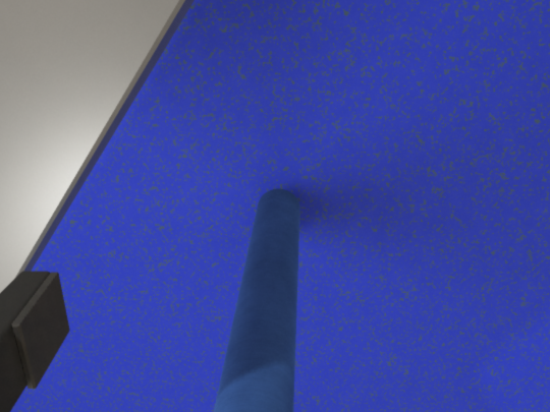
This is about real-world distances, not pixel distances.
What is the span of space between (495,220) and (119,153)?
0.787 metres

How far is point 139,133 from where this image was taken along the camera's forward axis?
1036 millimetres

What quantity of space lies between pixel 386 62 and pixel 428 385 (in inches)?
31.01

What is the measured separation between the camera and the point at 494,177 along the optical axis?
1031 mm

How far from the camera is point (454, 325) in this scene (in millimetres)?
1185

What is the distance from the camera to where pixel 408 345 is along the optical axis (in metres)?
1.217

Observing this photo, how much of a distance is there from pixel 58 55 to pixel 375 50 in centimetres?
77.6

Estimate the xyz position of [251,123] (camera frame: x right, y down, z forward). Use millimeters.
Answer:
(-47, -162, 1014)

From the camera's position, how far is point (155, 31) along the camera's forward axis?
0.247 meters

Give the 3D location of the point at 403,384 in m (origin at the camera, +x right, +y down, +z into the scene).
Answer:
(0.316, 0.437, 1.266)

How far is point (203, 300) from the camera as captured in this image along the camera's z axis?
119.7cm

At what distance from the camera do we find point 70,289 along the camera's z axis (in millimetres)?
1206

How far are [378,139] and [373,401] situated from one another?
68.2cm

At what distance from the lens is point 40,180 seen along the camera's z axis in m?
0.284

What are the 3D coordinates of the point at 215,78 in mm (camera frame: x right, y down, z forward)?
(-113, -242, 982)

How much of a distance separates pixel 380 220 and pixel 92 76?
890 millimetres

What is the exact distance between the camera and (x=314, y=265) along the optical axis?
1140 mm
